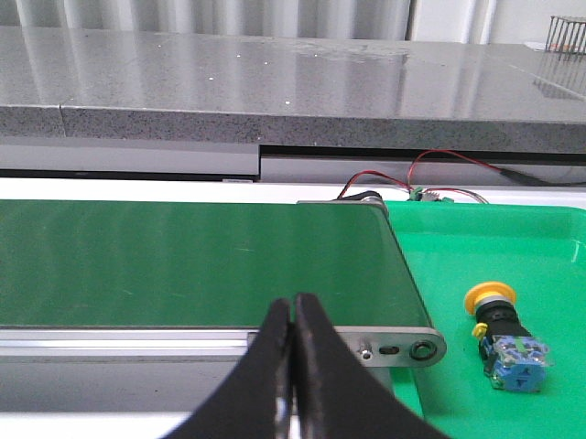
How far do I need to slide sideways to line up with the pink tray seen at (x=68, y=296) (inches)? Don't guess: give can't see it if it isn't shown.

can't see it

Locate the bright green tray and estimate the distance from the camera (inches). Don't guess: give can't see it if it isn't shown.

(x=514, y=246), 18.2 in

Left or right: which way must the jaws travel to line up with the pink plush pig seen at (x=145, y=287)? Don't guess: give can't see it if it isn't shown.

can't see it

